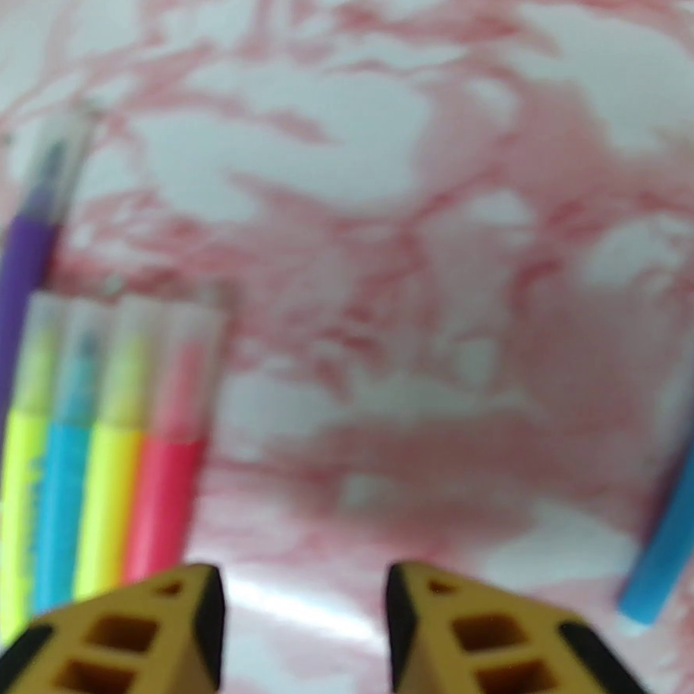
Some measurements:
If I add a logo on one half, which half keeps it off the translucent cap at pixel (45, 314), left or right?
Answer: Right.
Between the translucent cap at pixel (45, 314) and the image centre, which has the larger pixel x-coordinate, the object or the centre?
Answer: The centre.
